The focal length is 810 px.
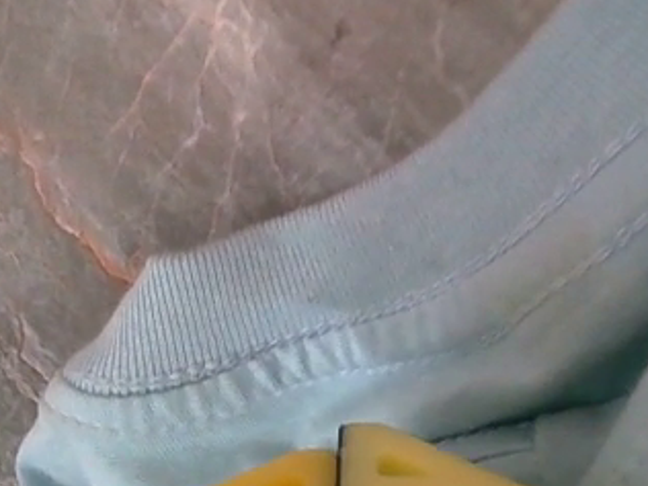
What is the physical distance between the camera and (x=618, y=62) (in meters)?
0.09

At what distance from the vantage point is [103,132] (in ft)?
0.44

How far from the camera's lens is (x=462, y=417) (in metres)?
0.10

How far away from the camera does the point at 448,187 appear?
0.332 ft

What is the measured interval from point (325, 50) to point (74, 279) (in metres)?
0.07

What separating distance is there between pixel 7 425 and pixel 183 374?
0.07 metres

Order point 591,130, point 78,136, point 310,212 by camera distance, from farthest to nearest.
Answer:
point 78,136
point 310,212
point 591,130

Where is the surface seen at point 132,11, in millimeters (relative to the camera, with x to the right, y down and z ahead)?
(-30, -37, 125)

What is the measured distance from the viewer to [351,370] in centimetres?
10.6

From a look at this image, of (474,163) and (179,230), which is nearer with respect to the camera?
(474,163)

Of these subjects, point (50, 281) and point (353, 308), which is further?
point (50, 281)

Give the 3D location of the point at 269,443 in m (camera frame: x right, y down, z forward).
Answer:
(-0.007, 0.027, 0.112)

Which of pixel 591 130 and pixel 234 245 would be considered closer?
pixel 591 130

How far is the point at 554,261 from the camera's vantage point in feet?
0.30

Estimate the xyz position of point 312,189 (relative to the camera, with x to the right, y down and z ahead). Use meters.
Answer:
(-0.002, -0.008, 0.117)

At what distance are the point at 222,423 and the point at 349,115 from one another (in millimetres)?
45

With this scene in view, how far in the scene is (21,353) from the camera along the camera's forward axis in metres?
0.16

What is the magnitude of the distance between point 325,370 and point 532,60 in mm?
47

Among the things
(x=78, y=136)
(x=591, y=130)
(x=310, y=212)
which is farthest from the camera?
(x=78, y=136)

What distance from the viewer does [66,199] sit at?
0.14 m

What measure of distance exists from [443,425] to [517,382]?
1.2 cm

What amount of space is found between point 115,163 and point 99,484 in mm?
50

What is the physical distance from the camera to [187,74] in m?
0.12
